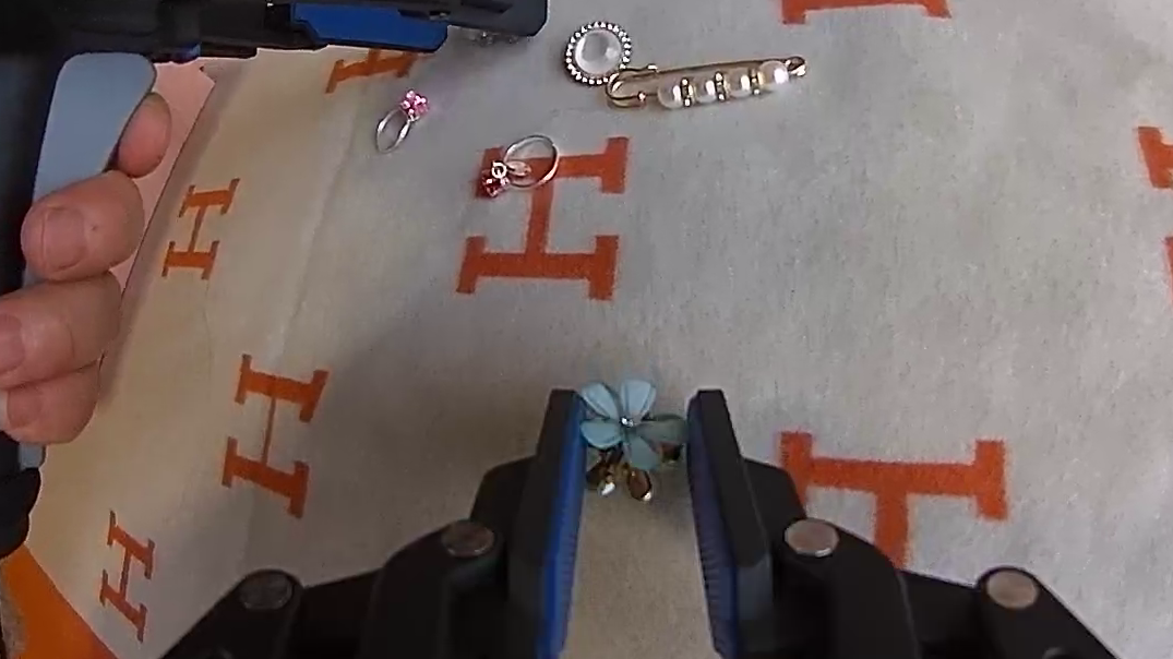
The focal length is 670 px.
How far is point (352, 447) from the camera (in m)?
0.164
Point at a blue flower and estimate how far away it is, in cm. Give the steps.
Position in the image: (617, 422)
Opposite edges: (615, 451), (647, 383)
Apparent size = sqrt((647 - 615)^2 + (451 - 383)^2) = 75 px
Physical size: about 1.5 cm
Distance from the camera = focal length * physical size / apparent size = 670 * 1.5 / 75 = 13.4 cm
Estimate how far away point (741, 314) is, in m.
0.143
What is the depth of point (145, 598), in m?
0.173
